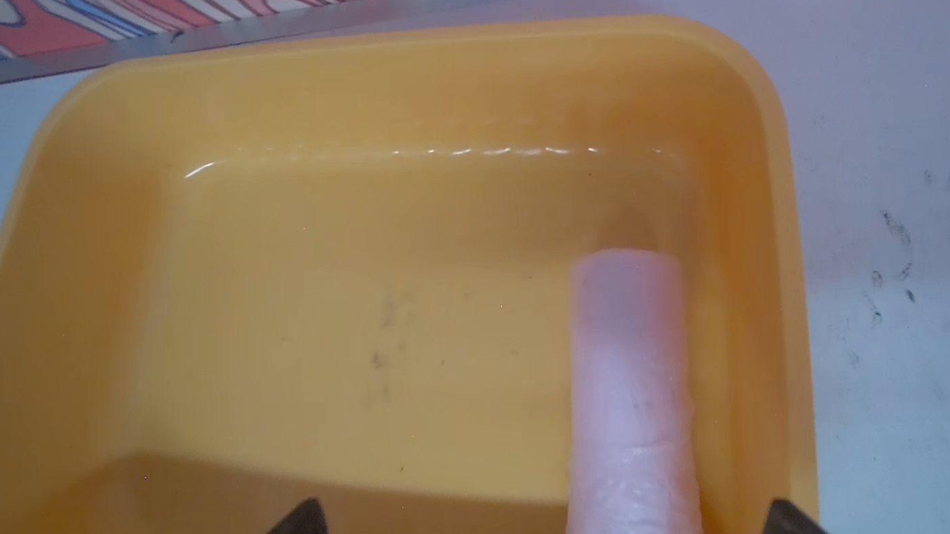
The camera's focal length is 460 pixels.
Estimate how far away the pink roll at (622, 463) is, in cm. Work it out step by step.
True size ≈ 4.7 cm
Edges: (570, 467), (693, 458)
Apparent size = √((693 - 570)² + (467 - 458)²) = 123 px
Distance = focal length × true size / apparent size = 460 × 4.7 / 123 = 17.6 cm
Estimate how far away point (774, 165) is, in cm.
16.8
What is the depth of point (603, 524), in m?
0.170
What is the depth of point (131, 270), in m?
0.278
